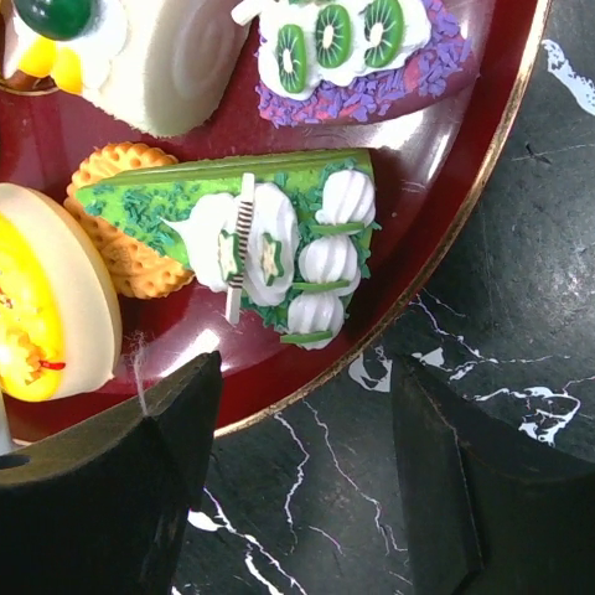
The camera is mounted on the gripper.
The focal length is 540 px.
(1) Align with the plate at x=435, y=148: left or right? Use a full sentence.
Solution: To line up with the plate, the gripper must shift right.
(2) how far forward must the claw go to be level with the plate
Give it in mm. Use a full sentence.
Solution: The gripper's remaining advance to be level with the plate is 43 millimetres.
